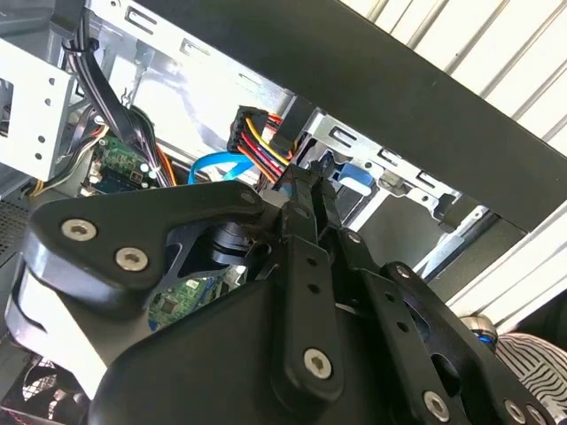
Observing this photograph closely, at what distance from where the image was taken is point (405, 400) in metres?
0.068

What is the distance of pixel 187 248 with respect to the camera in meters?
0.099

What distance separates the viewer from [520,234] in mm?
168

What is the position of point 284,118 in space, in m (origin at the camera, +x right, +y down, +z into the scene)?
(0.001, -0.039, 0.148)

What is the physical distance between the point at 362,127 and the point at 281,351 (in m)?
0.105

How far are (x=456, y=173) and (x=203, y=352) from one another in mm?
134

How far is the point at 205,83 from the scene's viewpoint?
308 millimetres

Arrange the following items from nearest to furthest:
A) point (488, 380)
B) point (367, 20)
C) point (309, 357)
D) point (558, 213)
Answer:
point (309, 357) → point (488, 380) → point (367, 20) → point (558, 213)

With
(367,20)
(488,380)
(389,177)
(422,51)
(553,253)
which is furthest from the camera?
(553,253)

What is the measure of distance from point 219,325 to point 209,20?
0.356 ft

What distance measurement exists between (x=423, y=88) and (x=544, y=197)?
7.9 centimetres

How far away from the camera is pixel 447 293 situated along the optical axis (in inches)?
7.50

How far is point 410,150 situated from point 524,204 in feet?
0.203

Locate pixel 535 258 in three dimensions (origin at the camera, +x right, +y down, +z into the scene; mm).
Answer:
(285, 55, 391)

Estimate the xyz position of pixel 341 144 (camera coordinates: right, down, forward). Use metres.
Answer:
(0.026, -0.029, 0.154)

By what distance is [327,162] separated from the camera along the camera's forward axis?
7.18 inches

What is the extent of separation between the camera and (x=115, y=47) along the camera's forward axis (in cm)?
23.9

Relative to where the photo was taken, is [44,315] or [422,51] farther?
[422,51]

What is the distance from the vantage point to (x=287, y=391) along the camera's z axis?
0.202 feet

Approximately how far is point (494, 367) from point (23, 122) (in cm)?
20.7

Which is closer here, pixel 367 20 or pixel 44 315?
pixel 44 315

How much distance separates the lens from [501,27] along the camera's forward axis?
0.277 meters

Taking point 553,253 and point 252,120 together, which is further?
point 553,253
